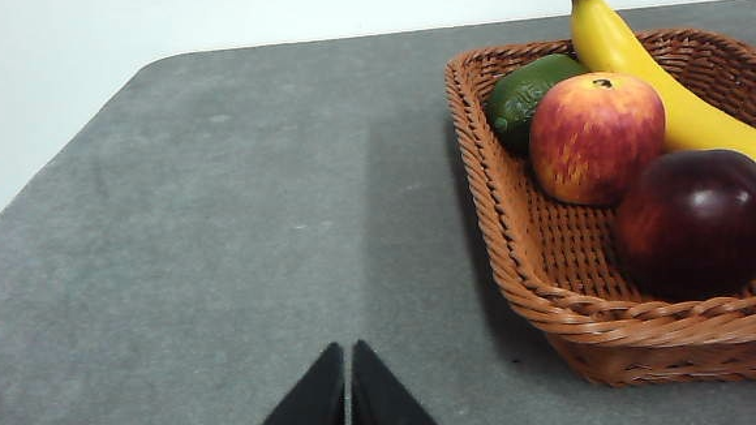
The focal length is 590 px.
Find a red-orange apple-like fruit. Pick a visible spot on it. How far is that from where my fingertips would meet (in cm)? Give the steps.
Where the fingertips would meet: pixel (353, 359), depth: about 12.3 cm
Red-orange apple-like fruit: pixel (597, 125), depth: about 30.5 cm
Ahead = object depth - fingertip depth = 30.5 - 12.3 = 18.2 cm
Right of the fingertips: about 12.7 cm
Down from the fingertips: about -7.7 cm
Distance = sqrt(ahead^2 + right^2 + down^2) = sqrt(18.2^2 + 12.7^2 + (-7.7)^2) = 23.5 cm
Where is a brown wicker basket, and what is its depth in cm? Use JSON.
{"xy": [621, 337], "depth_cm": 20.0}
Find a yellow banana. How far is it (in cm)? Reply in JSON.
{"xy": [606, 46], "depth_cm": 37.9}
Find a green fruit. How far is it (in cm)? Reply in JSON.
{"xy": [516, 93], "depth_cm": 37.3}
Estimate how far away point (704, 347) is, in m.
0.219
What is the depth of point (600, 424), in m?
0.236
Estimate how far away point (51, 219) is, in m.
0.416
